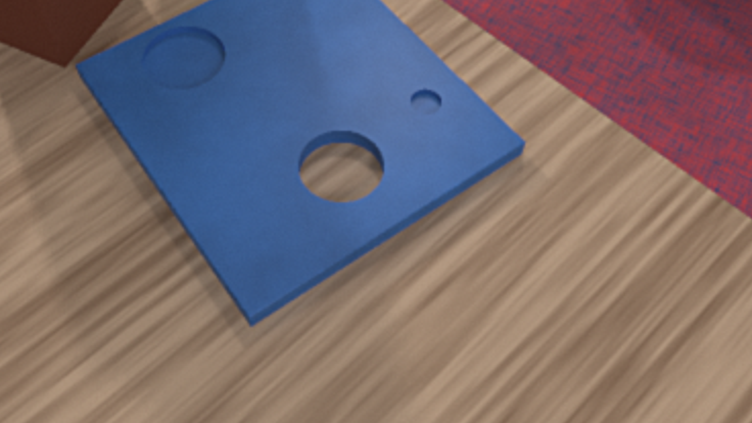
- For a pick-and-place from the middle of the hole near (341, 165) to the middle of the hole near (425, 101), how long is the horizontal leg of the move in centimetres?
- 5.6 cm.
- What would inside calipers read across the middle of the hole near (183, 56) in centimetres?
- 4.3 cm.
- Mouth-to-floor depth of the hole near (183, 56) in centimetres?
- 0.5 cm.
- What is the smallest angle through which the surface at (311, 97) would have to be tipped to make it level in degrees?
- 0 degrees.
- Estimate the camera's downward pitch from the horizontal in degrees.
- 60 degrees.
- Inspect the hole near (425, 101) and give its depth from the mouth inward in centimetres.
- 0.3 cm.
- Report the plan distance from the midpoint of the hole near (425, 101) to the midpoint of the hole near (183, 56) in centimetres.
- 12.6 cm.
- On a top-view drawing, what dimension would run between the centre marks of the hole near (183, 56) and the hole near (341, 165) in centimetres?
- 10.4 cm.
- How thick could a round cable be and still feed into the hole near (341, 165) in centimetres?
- 4.0 cm.
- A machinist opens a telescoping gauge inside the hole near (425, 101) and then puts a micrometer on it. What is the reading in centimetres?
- 1.6 cm.
